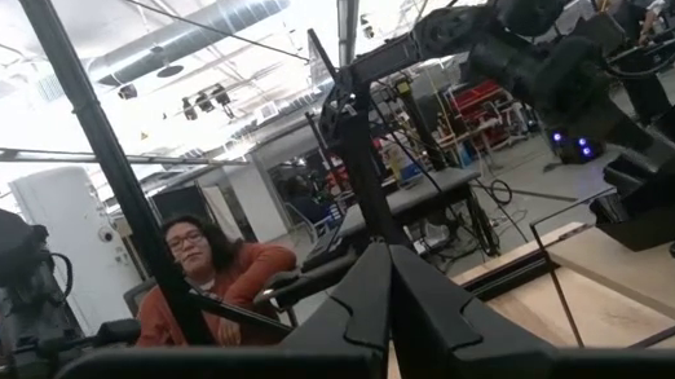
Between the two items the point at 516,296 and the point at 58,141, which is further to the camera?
the point at 58,141

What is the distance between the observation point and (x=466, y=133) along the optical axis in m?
4.380

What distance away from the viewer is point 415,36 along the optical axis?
525 millimetres

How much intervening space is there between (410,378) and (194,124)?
15.090ft

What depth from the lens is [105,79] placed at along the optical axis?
3482mm

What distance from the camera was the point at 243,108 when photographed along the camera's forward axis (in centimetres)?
442.4

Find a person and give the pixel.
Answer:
(207, 265)

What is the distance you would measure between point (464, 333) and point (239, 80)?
463.1 centimetres

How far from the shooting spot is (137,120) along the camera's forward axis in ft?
14.040

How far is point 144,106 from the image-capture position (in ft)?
14.103

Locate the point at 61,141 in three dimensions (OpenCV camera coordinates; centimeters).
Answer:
(-230.8, -40.0, 356.1)

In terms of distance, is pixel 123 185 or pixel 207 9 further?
pixel 207 9

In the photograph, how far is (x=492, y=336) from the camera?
0.060 metres

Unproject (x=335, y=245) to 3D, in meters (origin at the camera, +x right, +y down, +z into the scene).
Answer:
(-0.005, 0.179, 1.359)

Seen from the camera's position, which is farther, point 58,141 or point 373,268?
point 58,141

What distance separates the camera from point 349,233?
1.313 meters

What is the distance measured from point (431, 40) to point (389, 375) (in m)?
0.494

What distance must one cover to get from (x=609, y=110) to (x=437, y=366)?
42.3 cm
